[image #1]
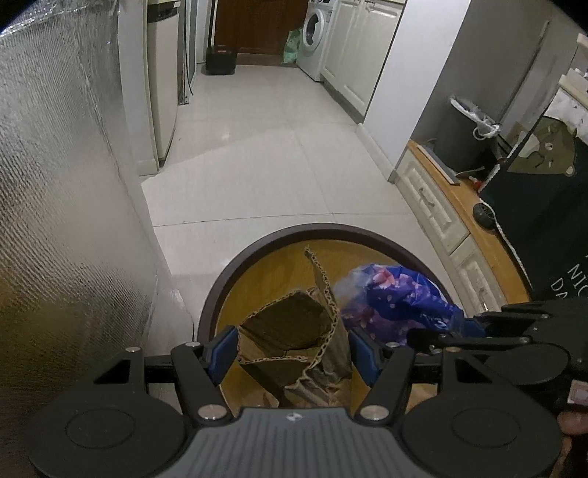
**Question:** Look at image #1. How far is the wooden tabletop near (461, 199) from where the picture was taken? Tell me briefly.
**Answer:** Estimated at 0.865m.

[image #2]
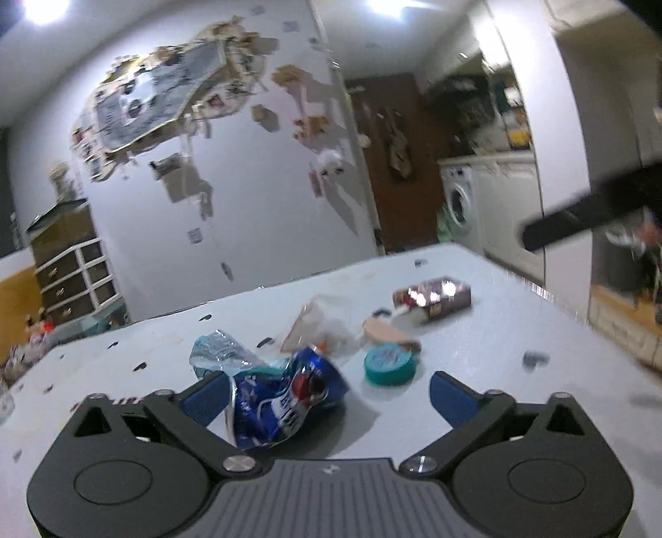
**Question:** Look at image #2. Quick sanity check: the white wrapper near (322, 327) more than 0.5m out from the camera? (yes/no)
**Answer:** no

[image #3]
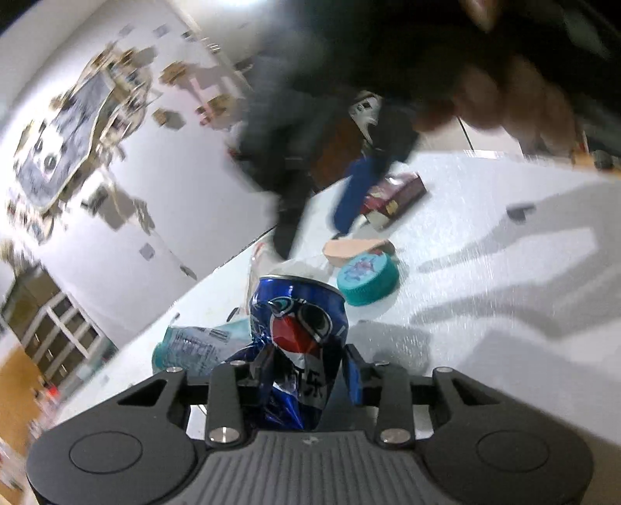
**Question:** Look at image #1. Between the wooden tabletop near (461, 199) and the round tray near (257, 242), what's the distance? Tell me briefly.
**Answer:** Looks like 0.930m.

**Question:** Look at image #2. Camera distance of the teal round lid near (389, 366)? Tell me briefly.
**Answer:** Roughly 0.274m.

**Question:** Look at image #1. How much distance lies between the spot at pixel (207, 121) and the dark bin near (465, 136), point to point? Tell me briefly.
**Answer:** Just about 1.270m.

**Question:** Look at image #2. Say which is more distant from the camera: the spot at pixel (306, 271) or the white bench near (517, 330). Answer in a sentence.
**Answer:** I think the spot at pixel (306, 271).

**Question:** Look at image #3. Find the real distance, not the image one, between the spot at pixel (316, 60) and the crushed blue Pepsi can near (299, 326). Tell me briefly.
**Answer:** 0.103m

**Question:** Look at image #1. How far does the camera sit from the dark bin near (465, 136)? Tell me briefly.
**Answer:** 0.835m, roughly.

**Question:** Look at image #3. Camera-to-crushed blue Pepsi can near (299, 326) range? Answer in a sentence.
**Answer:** It's 0.121m away.

